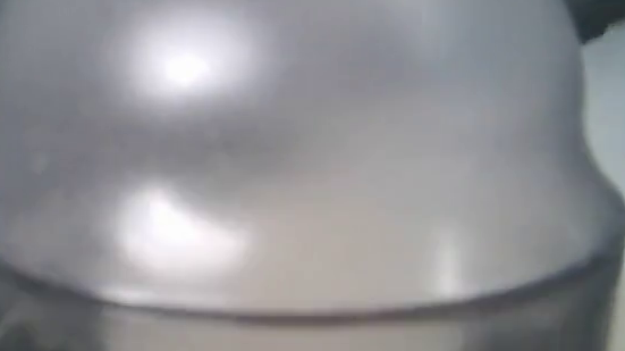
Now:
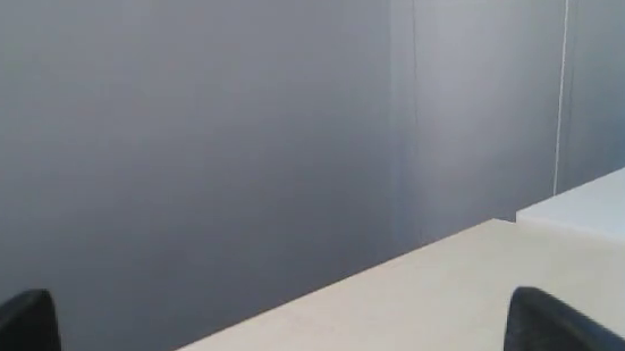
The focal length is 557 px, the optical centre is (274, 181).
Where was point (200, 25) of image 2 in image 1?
out of view
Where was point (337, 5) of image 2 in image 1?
out of view
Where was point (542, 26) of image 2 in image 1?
out of view
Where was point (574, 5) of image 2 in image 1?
out of view
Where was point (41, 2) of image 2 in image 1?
out of view
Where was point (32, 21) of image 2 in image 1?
out of view
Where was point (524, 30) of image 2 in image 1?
out of view
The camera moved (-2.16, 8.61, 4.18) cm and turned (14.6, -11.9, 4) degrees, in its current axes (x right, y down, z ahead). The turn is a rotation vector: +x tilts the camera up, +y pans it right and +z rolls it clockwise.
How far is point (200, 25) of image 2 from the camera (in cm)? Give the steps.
Same point in image 1: out of view, so can't triangulate
Depth ≈ 85.6 cm
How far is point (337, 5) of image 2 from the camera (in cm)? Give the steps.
Same point in image 1: out of view, so can't triangulate
Depth ≈ 102.7 cm
